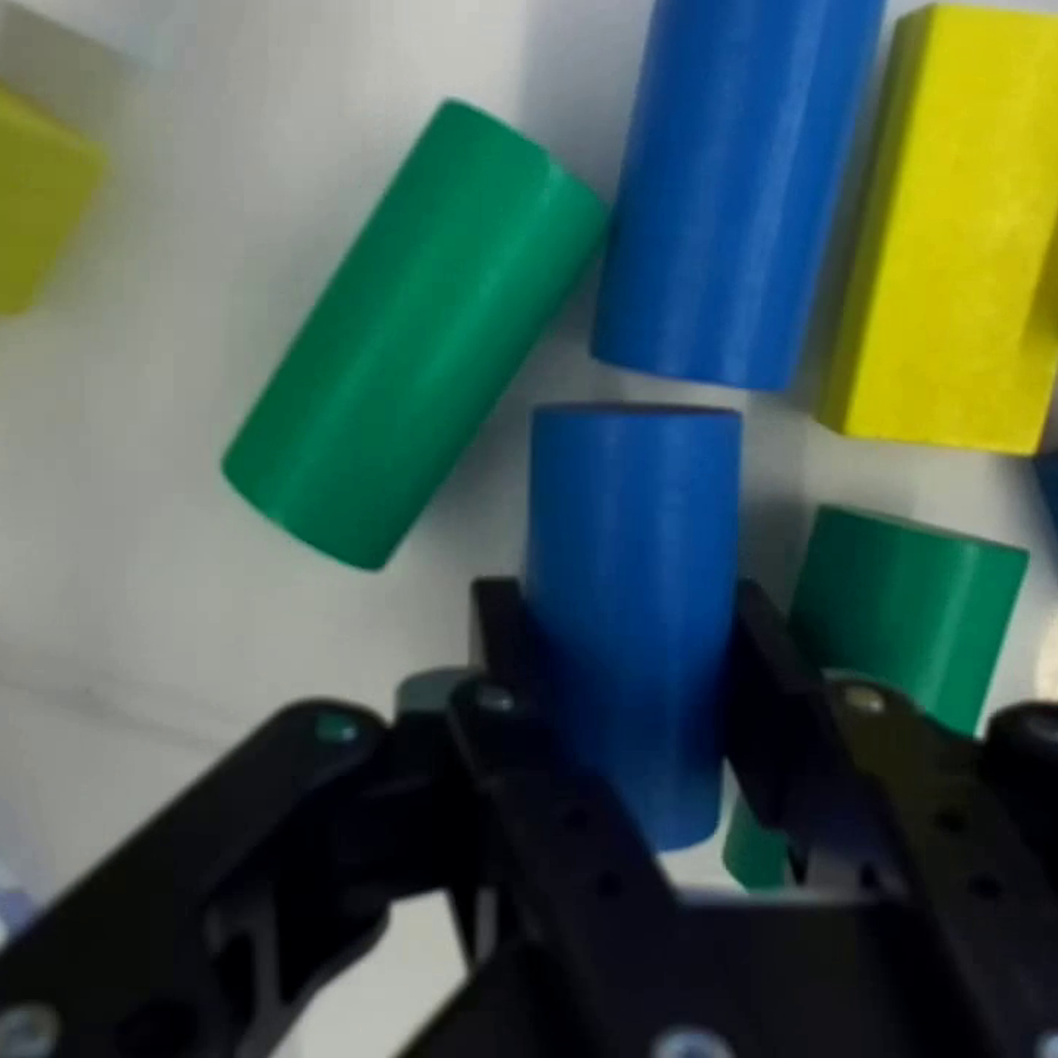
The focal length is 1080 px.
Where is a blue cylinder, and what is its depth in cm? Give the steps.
Pixel: (634, 465)
Opposite edges: (535, 622), (727, 631)
Apparent span = √((727 − 535)² + (631 − 622)²) = 192 px
Physical span ≈ 2.6 cm
Distance from the camera = focal length × physical span / apparent span = 1080 × 2.6 / 192 = 14.6 cm
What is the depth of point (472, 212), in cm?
14.1
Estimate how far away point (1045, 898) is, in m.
0.087
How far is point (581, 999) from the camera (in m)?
0.074
